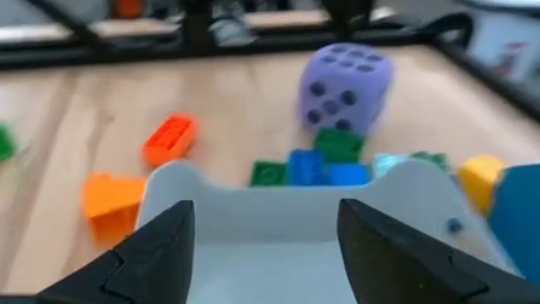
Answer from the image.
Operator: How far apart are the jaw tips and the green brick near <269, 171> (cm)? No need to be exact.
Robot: Around 24 cm
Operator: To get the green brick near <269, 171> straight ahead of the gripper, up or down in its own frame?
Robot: Down
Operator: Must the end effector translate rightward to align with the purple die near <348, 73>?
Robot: Yes
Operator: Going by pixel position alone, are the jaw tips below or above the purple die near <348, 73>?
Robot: Below
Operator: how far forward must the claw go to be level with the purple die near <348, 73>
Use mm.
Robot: Around 279 mm
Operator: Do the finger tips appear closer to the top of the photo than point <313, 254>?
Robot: Yes
